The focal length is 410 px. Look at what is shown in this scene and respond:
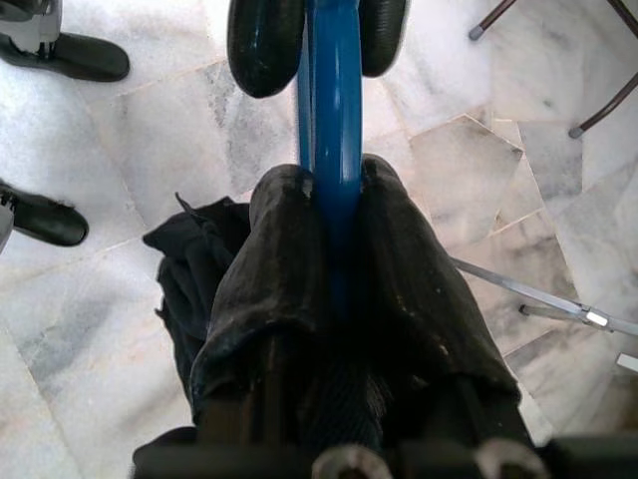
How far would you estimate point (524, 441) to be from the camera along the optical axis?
0.062 m

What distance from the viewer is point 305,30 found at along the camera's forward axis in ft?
0.282

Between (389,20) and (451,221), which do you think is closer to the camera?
(389,20)

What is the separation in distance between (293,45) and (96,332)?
30.48 inches

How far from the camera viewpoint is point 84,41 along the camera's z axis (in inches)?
25.46

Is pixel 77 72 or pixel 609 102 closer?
pixel 77 72

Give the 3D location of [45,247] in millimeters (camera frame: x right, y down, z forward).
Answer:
(-463, 24, 678)

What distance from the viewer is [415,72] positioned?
35.09 inches

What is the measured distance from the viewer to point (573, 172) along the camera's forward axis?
105.5cm

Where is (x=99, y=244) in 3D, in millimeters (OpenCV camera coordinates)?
(-386, 19, 704)

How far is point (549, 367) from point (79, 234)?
1.172 metres

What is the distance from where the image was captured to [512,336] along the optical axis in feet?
3.428

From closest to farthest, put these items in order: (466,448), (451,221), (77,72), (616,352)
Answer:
(466,448)
(77,72)
(451,221)
(616,352)

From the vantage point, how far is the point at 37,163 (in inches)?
26.12

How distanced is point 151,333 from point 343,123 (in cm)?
76.9

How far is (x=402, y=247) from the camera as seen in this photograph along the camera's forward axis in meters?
0.064

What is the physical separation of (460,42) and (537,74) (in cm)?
23.2

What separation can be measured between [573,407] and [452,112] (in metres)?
0.897

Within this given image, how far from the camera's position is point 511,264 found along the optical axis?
102.0 cm

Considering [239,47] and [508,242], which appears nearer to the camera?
[239,47]

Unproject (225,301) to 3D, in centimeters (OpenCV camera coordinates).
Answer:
(-1.5, 1.1, 6.6)

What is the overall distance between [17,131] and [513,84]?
103.0 centimetres

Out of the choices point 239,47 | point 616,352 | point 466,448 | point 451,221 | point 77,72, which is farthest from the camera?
point 616,352
